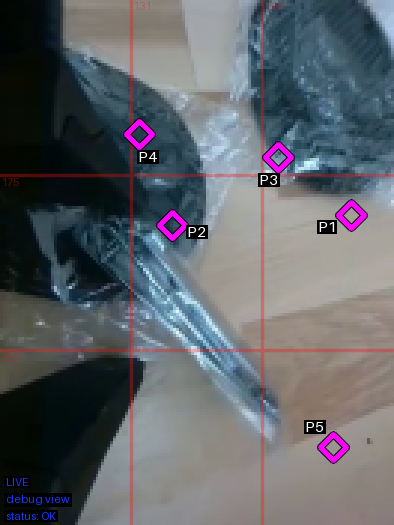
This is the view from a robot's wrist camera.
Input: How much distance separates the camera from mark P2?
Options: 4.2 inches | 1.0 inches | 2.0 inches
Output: 4.2 inches
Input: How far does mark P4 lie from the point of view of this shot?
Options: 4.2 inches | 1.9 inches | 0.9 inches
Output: 4.2 inches
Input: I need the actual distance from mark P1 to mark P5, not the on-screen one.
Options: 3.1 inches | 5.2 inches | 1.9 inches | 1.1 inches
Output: 3.1 inches
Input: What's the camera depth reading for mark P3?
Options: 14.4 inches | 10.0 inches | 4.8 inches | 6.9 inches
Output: 4.8 inches
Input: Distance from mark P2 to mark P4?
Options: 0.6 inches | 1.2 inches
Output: 1.2 inches
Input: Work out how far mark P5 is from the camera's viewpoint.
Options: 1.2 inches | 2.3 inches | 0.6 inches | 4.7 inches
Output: 4.7 inches
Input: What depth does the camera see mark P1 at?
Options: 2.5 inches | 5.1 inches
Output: 5.1 inches
